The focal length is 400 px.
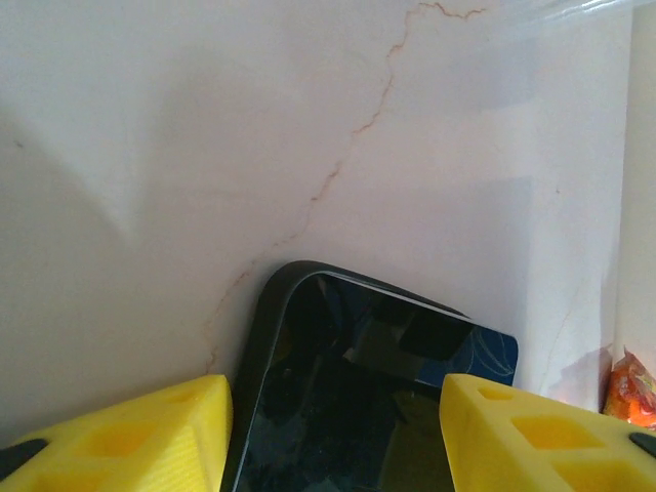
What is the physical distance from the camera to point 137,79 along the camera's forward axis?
3.21 inches

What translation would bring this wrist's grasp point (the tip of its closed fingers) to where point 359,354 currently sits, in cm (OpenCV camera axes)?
(0.7, -0.4, 2.2)

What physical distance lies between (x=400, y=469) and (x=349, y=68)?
132 mm

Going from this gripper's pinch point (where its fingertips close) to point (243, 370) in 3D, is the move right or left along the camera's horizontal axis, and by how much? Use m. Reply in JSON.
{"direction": "left", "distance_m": 0.023}

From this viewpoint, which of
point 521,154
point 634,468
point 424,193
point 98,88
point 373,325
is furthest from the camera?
point 521,154

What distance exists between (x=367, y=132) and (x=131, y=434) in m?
0.11

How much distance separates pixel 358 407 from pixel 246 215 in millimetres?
65

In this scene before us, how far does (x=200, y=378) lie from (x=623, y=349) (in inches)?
24.02

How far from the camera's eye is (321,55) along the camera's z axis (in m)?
0.12

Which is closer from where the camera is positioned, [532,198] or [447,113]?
[447,113]

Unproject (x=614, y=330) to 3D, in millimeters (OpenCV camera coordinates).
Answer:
(361, 108, 504)

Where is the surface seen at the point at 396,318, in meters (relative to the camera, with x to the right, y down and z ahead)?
(0.021, 0.023, 0.125)

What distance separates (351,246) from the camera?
0.432 feet

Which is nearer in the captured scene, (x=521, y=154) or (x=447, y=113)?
(x=447, y=113)

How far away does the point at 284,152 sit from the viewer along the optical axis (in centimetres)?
11.0

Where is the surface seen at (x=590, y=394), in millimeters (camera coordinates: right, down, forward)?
(274, 155, 417)

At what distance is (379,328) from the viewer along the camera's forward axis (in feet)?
0.40

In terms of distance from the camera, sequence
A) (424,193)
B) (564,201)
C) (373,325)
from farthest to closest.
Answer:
1. (564,201)
2. (424,193)
3. (373,325)

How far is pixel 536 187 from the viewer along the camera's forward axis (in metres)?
0.26

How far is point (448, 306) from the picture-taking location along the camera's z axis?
0.588 feet

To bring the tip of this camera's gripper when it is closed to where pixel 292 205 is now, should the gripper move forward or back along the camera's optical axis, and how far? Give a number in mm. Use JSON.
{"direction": "forward", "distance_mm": 20}

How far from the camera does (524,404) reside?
74 millimetres

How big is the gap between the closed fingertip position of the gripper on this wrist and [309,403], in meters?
0.01

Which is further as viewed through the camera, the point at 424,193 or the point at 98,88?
the point at 424,193

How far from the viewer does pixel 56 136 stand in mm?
72

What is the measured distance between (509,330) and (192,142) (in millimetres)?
217

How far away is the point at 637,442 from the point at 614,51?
49.2 centimetres
